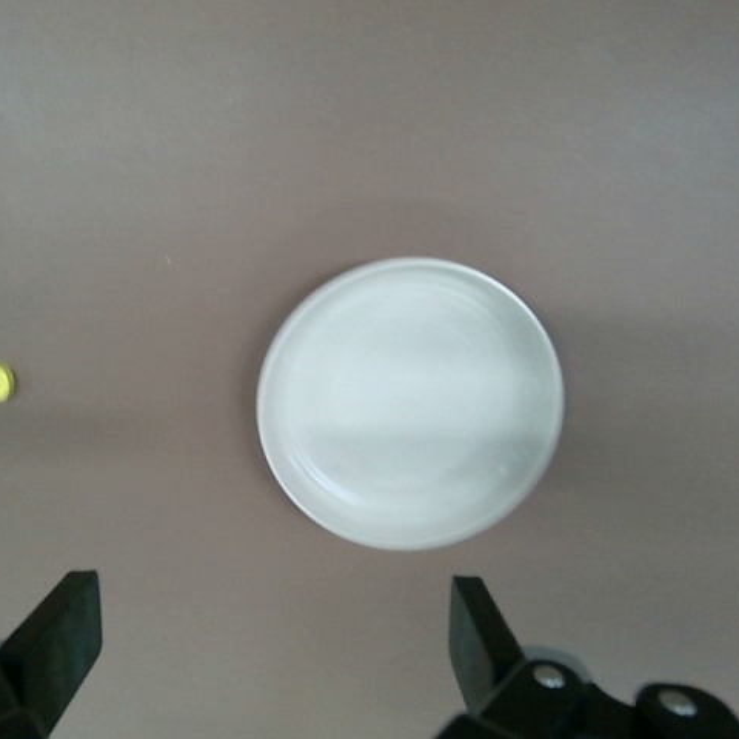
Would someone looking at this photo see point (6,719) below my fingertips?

yes

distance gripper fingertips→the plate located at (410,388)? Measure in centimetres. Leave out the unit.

25.3

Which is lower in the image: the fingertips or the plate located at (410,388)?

the fingertips

